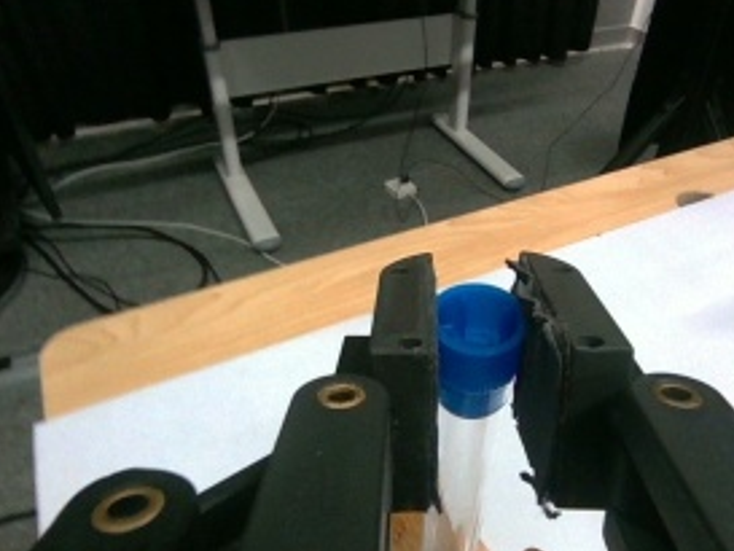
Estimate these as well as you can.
- Say the depth of the point at [708, 291].
1) 0.26m
2) 0.16m
3) 0.40m
- 3)
- Tell me the distance from the viewpoint to the point at [38, 178].
1) 1.36m
2) 2.63m
- 1)
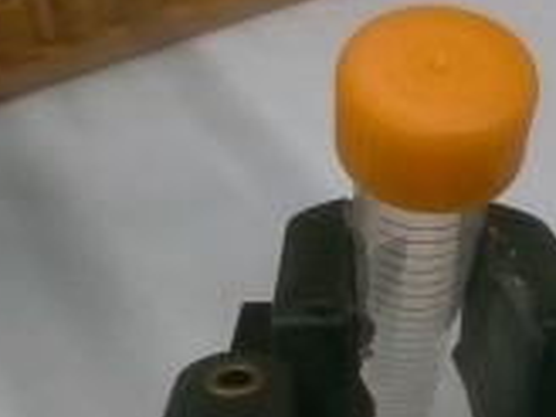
- Say the depth of the point at [306, 296].
1) 0.05m
2) 0.08m
3) 0.03m
- 2)
- Tell me the distance from the viewpoint to the point at [249, 357].
1) 0.07m
2) 0.04m
- 1)
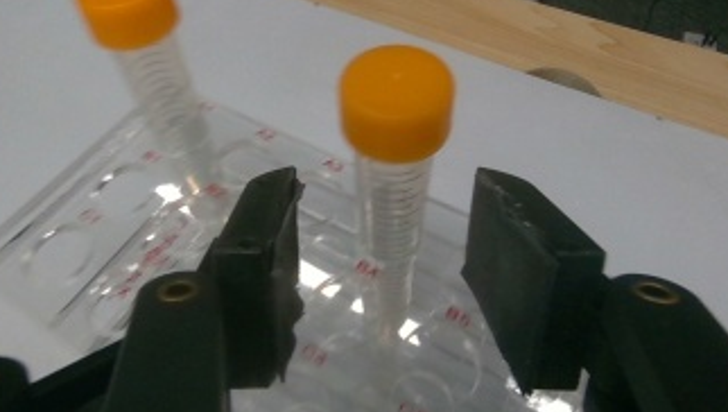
- Say the depth of the point at [141, 234].
1) 0.09m
2) 0.18m
3) 0.13m
4) 0.26m
- 3)
- Tell me the distance from the viewpoint to the point at [460, 19].
1) 0.32m
2) 0.16m
3) 0.08m
4) 0.65m
- 1)
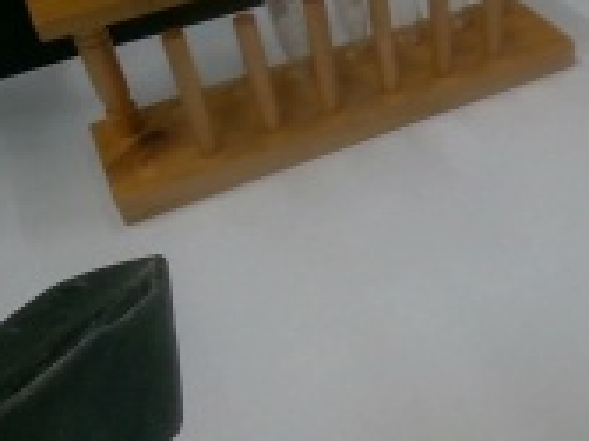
- Say the depth of the point at [551, 54].
1) 1.65m
2) 0.63m
3) 0.39m
4) 1.02m
- 3)
- Tell me the distance from the viewpoint to the point at [456, 372].
1) 0.45m
2) 0.26m
- 2)
